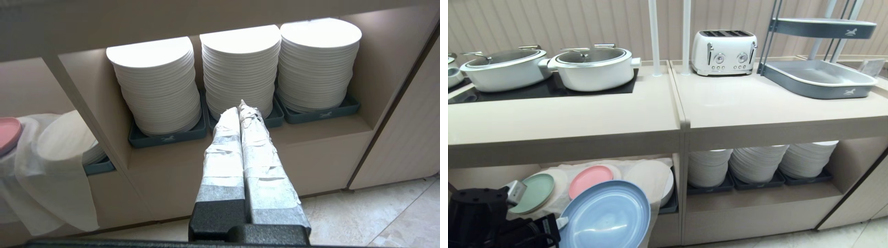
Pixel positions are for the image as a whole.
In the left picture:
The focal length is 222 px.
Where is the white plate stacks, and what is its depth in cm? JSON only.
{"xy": [240, 68], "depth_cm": 60.4}
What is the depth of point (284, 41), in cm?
65.9
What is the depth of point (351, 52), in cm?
63.1
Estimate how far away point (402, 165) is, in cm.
89.0
